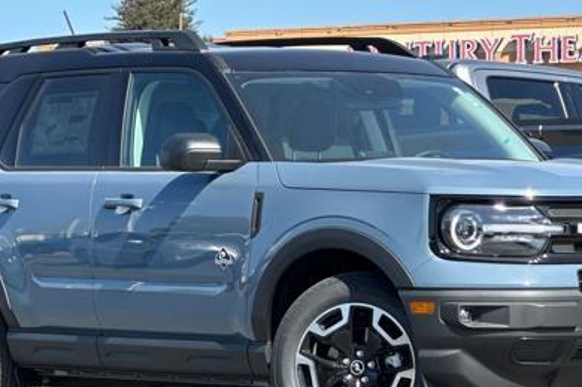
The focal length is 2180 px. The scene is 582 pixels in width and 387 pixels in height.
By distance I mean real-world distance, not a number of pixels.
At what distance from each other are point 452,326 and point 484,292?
0.66 feet

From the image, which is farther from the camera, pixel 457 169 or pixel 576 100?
pixel 576 100

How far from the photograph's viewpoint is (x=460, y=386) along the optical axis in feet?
31.0

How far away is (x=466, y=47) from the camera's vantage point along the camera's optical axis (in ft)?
218

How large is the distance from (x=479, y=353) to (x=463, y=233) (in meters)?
0.53

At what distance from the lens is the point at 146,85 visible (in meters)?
11.0

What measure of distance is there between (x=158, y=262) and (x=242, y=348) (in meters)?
0.66

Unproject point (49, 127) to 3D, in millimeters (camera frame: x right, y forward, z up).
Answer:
(-1258, 11430, 343)

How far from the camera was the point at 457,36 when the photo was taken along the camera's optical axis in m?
66.3

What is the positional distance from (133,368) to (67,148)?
1297mm

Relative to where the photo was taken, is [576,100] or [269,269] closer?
[269,269]

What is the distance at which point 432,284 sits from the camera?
9.49m

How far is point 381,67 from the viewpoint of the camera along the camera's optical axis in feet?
36.3

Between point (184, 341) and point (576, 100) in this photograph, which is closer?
point (184, 341)

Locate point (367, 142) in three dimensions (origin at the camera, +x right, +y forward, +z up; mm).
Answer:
(369, 10500, 244)

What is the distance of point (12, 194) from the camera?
1133cm

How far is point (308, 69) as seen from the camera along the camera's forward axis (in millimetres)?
10830

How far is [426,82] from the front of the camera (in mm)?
11165

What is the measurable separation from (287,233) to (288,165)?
37 cm

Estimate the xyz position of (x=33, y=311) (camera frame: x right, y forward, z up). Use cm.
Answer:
(-131, 1114, -60)

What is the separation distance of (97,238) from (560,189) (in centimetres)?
245
